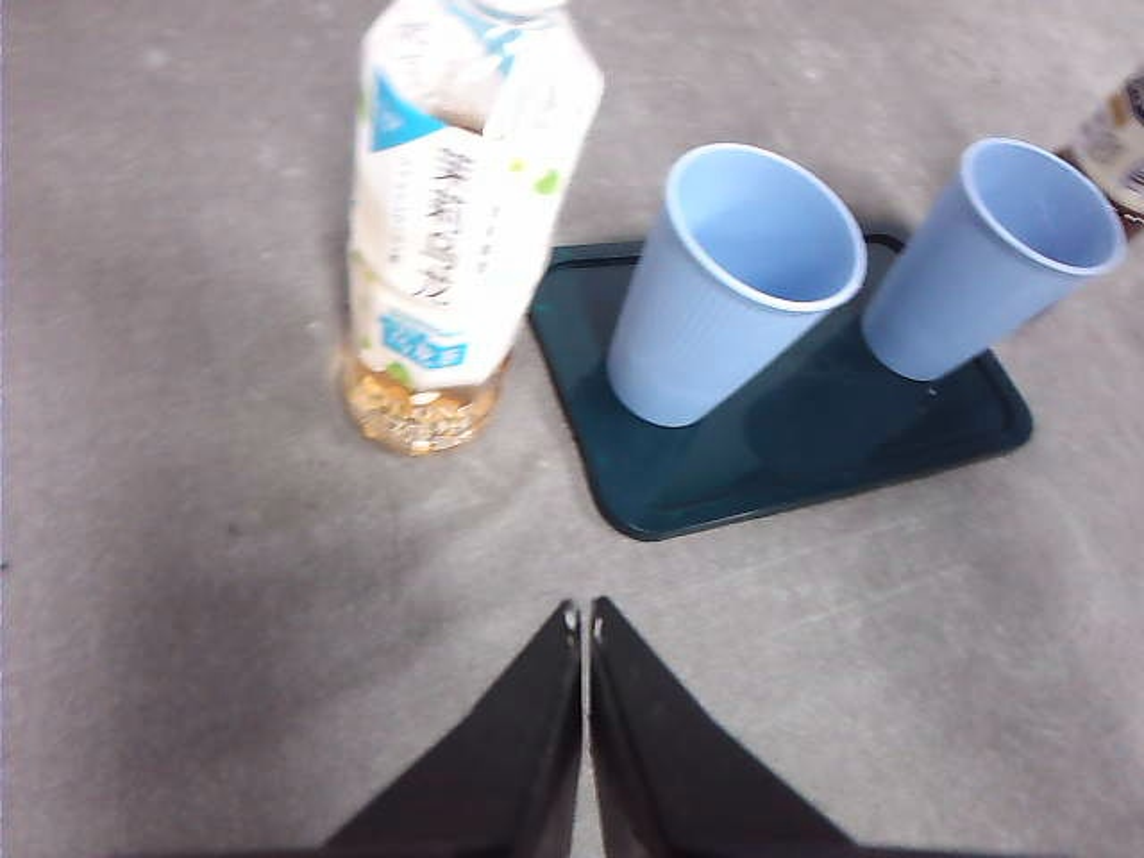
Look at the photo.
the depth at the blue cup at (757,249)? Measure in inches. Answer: 14.5 inches
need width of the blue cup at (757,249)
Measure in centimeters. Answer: 7.6 centimeters
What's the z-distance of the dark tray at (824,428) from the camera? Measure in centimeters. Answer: 42.6 centimeters
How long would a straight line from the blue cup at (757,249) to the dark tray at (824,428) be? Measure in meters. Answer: 0.110 meters
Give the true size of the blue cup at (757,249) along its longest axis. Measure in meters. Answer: 0.119 meters
